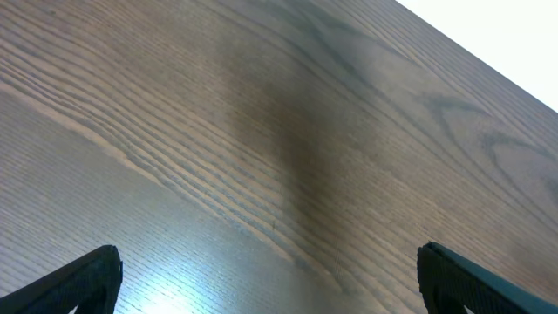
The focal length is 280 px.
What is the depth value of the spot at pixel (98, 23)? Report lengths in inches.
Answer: 11.7
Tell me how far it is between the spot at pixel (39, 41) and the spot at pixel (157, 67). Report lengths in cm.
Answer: 11.4
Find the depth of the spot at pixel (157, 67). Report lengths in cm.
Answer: 30.1
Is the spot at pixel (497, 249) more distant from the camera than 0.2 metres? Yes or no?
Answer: Yes
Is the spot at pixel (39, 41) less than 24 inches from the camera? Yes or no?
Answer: Yes
